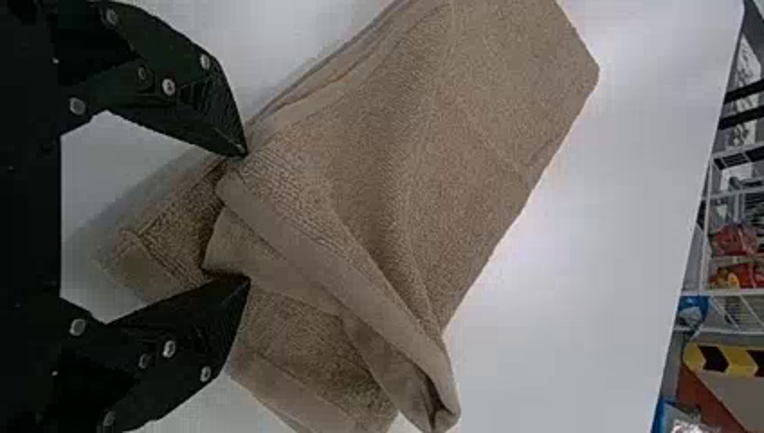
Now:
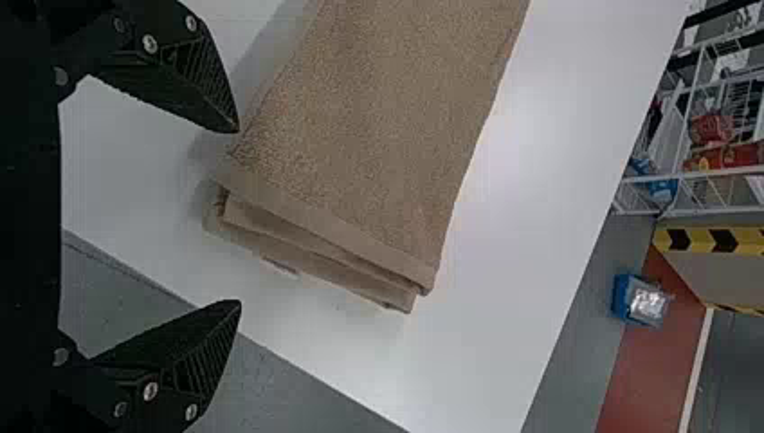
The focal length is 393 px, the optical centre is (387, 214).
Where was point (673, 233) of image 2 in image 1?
[705, 351]
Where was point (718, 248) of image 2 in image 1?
[759, 372]
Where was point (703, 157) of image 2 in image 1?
[731, 273]
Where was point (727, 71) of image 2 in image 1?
[735, 180]
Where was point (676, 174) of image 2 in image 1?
[704, 290]
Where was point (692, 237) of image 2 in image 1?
[730, 358]
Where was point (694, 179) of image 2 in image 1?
[725, 297]
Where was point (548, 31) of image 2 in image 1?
[569, 168]
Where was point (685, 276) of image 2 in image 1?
[727, 402]
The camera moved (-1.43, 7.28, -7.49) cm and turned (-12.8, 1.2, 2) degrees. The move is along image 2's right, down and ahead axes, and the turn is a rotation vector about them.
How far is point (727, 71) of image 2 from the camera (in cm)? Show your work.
Same point in image 1: (735, 180)
Lens distortion: small
Corrected for the turn = (735, 180) rotated by (12.8, -1.2, -2) degrees = (734, 77)
Disparity in x = 734 - 727 = 7 px, too small to triangulate
Depth by eye ~ 238.3 cm
